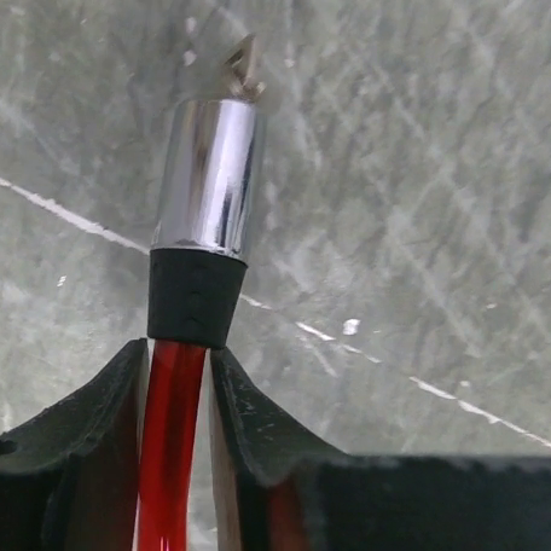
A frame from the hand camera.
**Question:** Looking at the black collar at pixel 193,296, how wide is it?
[A] 118 millimetres [B] 22 millimetres [C] 67 millimetres [D] 38 millimetres
**Answer:** B

**Question:** Estimate how far the black collar at pixel 193,296 lies from the chrome lock barrel at pixel 209,174 in the physical scene.
[A] 52 millimetres [B] 30 millimetres [C] 17 millimetres [D] 10 millimetres
**Answer:** B

**Question:** Camera distance of the chrome lock barrel at pixel 209,174?
[A] 73 millimetres [B] 125 millimetres
**Answer:** B

